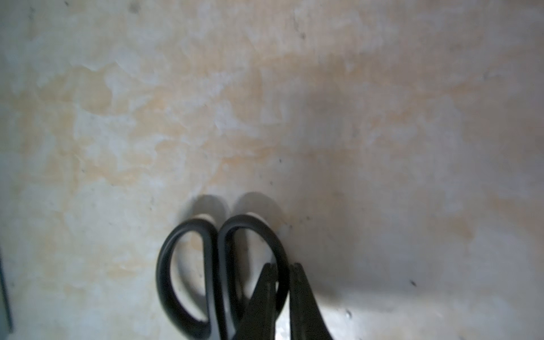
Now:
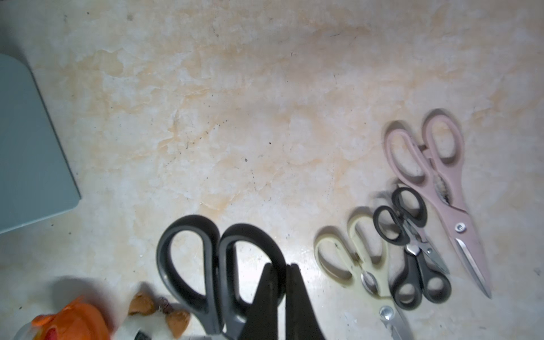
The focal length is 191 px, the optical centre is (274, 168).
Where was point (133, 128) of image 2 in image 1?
[117, 213]
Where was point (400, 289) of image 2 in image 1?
out of view
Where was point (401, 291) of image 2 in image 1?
out of view
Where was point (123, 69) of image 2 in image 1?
[111, 101]
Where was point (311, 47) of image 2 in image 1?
out of view
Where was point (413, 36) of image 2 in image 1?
out of view
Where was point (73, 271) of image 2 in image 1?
out of view
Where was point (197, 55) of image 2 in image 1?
[255, 77]
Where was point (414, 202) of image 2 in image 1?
out of view
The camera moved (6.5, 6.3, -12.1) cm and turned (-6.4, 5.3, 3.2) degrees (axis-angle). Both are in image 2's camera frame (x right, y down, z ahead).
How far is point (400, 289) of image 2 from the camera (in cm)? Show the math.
Match in image 1: out of view, so can't triangulate
Depth by eye ≈ 23.0 cm
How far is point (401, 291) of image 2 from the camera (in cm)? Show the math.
Match in image 1: out of view, so can't triangulate
Depth by eye ≈ 23.0 cm
